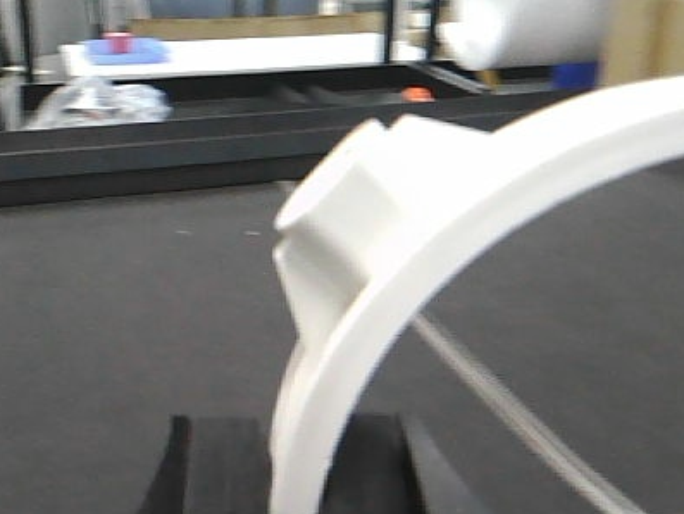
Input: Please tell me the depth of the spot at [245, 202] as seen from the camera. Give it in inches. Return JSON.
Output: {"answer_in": 52}
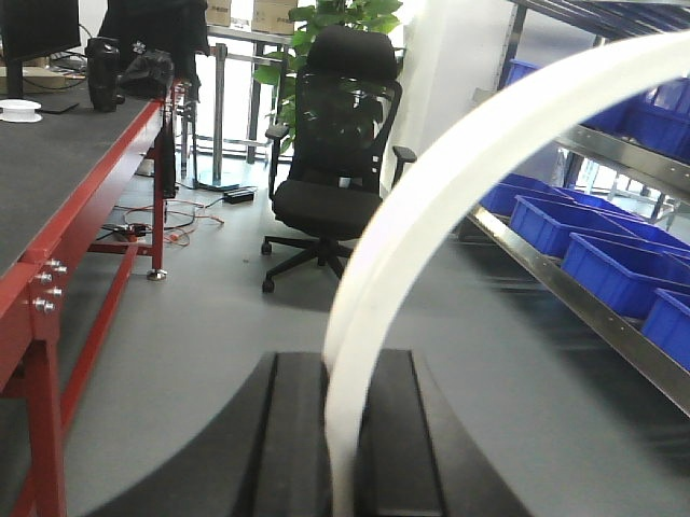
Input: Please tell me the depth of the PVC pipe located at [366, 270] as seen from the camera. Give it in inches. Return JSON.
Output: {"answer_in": 3}
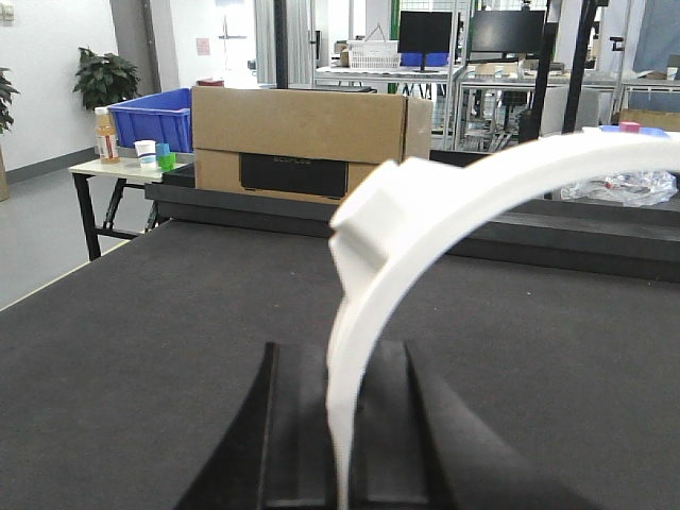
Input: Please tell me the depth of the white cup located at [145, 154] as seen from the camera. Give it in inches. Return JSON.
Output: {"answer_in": 67}
